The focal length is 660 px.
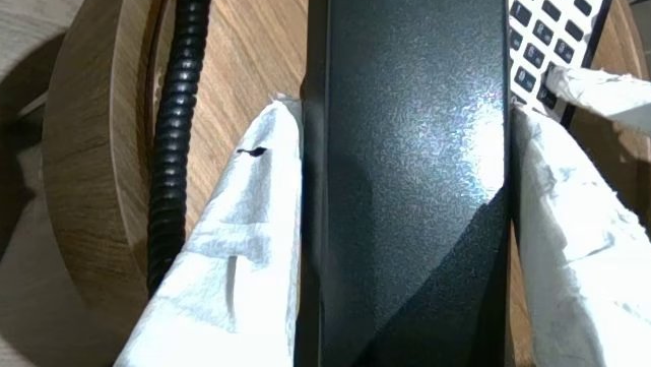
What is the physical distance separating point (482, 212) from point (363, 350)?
2.7 centimetres

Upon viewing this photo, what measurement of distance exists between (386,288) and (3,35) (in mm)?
792

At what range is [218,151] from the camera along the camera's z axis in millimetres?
305

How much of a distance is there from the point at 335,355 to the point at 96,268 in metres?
0.227

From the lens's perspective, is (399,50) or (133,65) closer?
(399,50)

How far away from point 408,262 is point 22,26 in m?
0.798

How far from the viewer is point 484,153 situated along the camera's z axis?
101 millimetres

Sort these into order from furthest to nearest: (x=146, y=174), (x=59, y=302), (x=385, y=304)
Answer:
1. (x=59, y=302)
2. (x=146, y=174)
3. (x=385, y=304)

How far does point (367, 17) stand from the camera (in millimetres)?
104

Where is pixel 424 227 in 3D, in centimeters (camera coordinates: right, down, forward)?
(1.5, 0.6, 9.9)

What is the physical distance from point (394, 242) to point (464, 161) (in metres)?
0.016

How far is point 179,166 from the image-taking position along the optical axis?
277 millimetres

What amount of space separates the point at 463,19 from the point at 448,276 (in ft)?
0.132

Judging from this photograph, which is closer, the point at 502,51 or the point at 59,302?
the point at 502,51

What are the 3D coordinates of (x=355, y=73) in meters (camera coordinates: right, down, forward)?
(0.005, -0.017, 0.103)

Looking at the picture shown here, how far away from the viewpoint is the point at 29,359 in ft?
2.576

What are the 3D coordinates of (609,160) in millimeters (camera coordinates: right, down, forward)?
(206, -17, 474)

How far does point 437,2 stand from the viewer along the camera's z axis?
0.105 metres

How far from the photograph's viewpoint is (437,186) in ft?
0.328

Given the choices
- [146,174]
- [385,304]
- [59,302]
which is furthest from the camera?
[59,302]

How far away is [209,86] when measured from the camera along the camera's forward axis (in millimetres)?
308

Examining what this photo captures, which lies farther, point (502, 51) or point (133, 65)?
point (133, 65)

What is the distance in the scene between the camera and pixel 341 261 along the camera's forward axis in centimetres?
9.9
